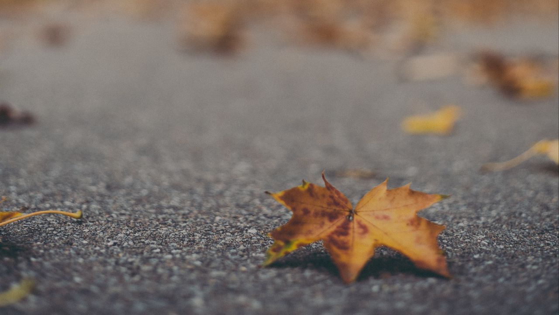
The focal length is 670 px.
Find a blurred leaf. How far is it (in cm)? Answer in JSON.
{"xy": [433, 121], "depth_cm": 66.5}
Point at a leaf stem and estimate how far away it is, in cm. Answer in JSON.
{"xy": [510, 161], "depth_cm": 55.9}
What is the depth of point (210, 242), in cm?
40.8
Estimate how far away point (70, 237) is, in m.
0.40
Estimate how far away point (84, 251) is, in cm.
38.9
